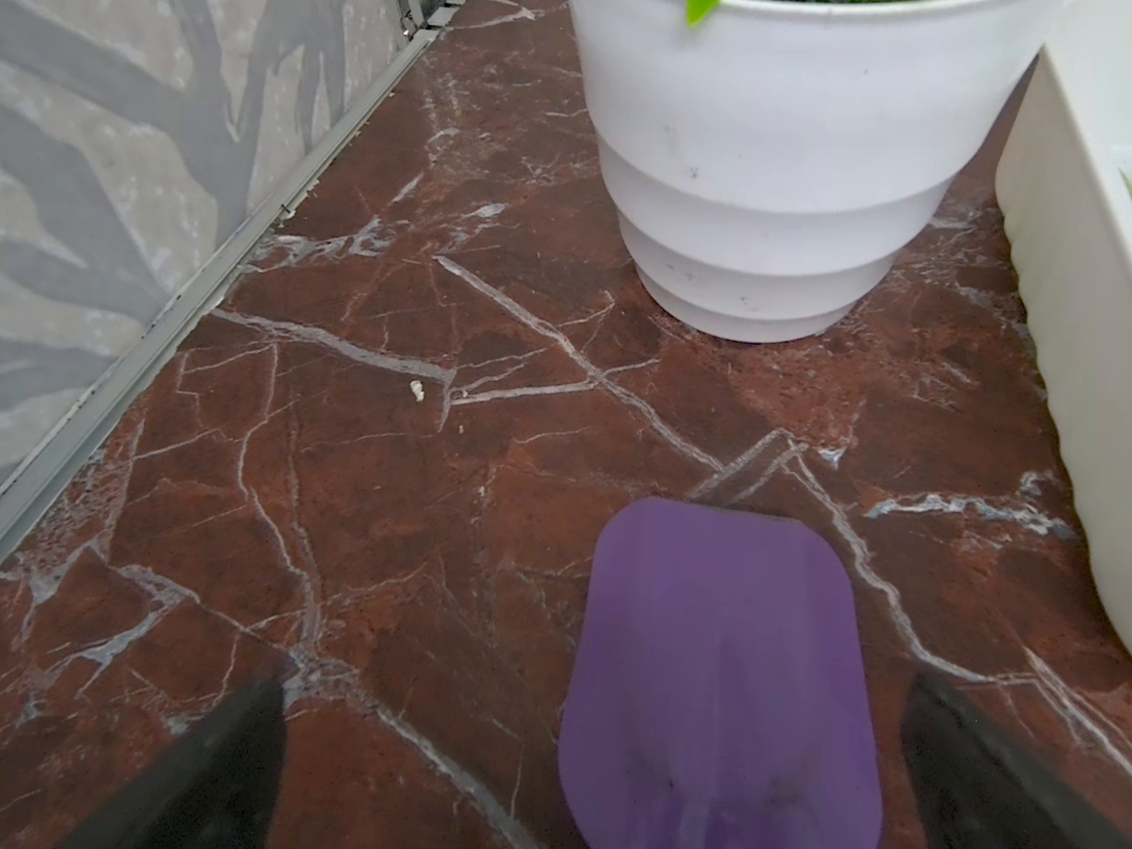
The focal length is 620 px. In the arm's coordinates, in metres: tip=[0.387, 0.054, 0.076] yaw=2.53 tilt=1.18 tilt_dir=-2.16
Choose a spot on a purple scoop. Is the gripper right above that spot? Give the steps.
Purple scoop: at (715, 736)
Going straight down, the gripper lands at: (601, 774)
Offset right in the image: about 0.023 m
Offset up in the image: about 0.005 m
Image right, in the arm's axes = (cos(yaw), sin(yaw)) = (cos(2.53), sin(2.53)) = (-0.819, 0.574)
Image up, in the arm's axes = (-sin(yaw), cos(yaw)) = (-0.574, -0.819)
Move = offset right * image right + offset up * image up = 0.023 * (-0.819, 0.574) + 0.005 * (-0.574, -0.819) = (-0.022, 0.009) m
New position = tip + move = (0.387, 0.054) + (-0.022, 0.009) = (0.365, 0.063) m
Distance to move = sqrt((-0.022)^2 + 0.009^2) = 0.024 m
Lined up (within 0.02 m)? 0.024 >= 0.02, so no
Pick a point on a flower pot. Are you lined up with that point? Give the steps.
Flower pot: at (789, 125)
Going straight down, the gripper lands at: (601, 774)
Offset right in the image: about 0.047 m
Offset up in the image: about 0.102 m
Image right, in the arm's axes = (cos(yaw), sin(yaw)) = (cos(2.53), sin(2.53)) = (-0.819, 0.574)
Image up, in the arm's axes = (-sin(yaw), cos(yaw)) = (-0.574, -0.819)
Move = offset right * image right + offset up * image up = 0.047 * (-0.819, 0.574) + 0.102 * (-0.574, -0.819) = (-0.097, -0.057) m
New position = tip + move = (0.387, 0.054) + (-0.097, -0.057) = (0.290, -0.003) m
Distance to move = sqrt((-0.097)^2 + (-0.057)^2) = 0.113 m
Lined up (within 0.02 m)? 0.113 >= 0.02, so no
